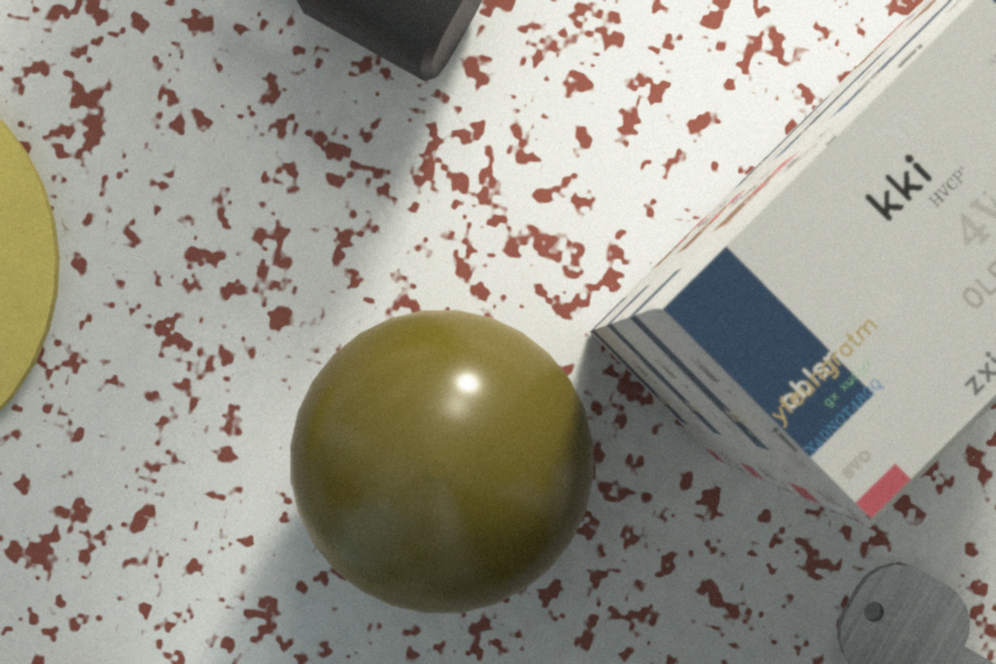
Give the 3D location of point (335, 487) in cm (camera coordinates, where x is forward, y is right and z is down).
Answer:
(33.8, -2.8, 2.7)

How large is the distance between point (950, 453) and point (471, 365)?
10.9cm

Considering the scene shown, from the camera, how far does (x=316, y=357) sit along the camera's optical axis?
38.8cm

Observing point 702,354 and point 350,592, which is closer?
point 702,354

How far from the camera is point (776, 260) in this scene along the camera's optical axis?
0.746 feet

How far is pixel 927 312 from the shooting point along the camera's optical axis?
0.746 ft

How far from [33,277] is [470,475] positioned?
108 millimetres

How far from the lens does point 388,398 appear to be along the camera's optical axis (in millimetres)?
336

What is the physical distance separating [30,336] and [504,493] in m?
0.11

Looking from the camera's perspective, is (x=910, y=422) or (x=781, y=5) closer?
(x=910, y=422)

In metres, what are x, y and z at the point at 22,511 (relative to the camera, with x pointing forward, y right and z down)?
(0.387, -0.095, 0.036)

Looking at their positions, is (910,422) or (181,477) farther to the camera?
(181,477)

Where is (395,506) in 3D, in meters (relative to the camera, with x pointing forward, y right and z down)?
(0.333, -0.018, 0.030)

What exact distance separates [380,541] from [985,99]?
14.8cm

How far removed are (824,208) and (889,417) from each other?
2.6 cm

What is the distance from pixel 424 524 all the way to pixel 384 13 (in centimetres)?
9.4

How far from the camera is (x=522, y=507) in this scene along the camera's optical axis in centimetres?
33.6

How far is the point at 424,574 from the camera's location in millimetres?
338

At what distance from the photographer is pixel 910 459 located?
0.23 meters

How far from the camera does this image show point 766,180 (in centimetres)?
27.1

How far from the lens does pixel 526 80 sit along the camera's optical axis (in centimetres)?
38.9
